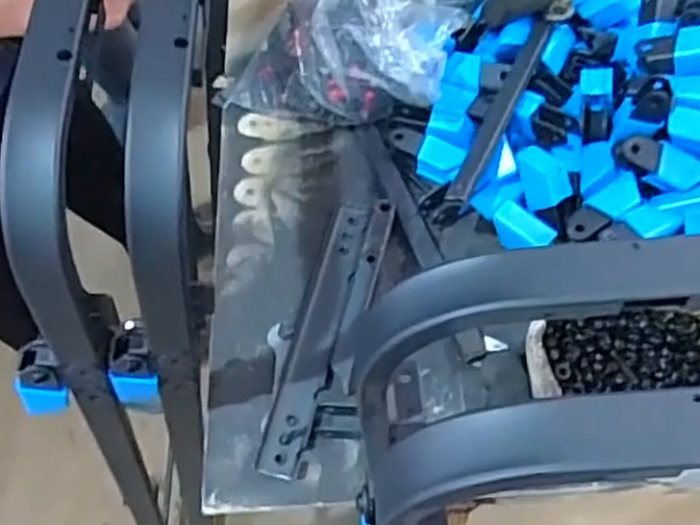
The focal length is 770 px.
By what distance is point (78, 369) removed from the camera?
53.2cm

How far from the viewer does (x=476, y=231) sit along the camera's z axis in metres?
0.717

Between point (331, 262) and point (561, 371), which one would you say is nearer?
point (561, 371)

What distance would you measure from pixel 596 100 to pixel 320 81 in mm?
265

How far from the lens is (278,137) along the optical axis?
0.793 meters

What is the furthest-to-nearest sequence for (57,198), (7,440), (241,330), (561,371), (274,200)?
(7,440), (274,200), (241,330), (561,371), (57,198)

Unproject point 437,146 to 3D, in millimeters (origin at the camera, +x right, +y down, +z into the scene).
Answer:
(85, -112, 740)

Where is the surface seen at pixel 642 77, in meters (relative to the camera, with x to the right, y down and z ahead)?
(0.263, -0.166, 0.680)

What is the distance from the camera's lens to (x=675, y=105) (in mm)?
666

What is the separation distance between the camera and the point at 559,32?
2.505ft

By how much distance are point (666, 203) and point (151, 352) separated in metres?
0.454

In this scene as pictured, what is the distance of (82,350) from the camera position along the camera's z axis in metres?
0.511

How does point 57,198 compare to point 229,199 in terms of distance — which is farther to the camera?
point 229,199

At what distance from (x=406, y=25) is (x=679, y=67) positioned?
27.4 centimetres

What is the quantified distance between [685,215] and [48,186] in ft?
1.682

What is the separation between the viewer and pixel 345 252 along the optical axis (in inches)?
27.82

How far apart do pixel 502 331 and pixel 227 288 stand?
0.814 ft

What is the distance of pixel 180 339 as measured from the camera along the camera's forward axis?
519 mm

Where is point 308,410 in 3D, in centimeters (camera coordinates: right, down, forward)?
(-3.4, 11.9, 62.4)

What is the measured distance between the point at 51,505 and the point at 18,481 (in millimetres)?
73

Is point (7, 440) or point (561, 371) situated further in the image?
point (7, 440)

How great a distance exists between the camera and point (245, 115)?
0.799m

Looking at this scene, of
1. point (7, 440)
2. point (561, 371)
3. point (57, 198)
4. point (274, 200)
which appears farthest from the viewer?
point (7, 440)
